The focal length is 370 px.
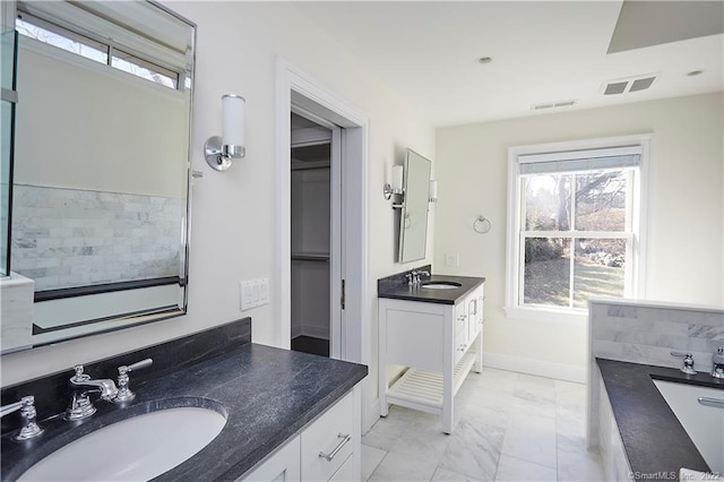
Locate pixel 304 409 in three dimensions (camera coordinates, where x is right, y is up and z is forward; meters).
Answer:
(-0.15, -0.43, 0.94)

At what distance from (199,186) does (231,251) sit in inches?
10.8

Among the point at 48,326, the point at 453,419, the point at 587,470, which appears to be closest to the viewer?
the point at 48,326

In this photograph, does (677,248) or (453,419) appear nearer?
(453,419)

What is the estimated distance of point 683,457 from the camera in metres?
1.22

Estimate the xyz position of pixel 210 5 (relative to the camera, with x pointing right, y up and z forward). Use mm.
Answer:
(-542, 847, 1312)

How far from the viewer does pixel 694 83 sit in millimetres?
2654

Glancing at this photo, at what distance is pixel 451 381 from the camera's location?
241 centimetres

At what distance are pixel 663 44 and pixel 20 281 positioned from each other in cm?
312

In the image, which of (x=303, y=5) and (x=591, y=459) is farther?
(x=591, y=459)

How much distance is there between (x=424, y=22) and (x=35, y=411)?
6.88ft

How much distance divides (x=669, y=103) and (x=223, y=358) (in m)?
3.71

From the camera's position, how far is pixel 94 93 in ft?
3.19

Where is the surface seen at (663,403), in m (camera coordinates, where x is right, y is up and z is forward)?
(1.34, -0.72, 1.62)

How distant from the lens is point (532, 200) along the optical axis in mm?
3506

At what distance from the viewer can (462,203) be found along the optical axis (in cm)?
371

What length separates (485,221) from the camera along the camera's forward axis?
11.8 ft

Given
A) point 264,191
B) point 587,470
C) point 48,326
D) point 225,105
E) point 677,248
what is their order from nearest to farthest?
point 48,326 → point 225,105 → point 264,191 → point 587,470 → point 677,248

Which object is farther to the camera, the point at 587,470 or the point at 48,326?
the point at 587,470

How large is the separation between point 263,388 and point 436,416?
1979 millimetres

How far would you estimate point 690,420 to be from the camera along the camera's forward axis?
1815 millimetres

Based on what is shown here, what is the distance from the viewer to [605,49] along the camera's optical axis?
84.7 inches

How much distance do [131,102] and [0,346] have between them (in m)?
0.69
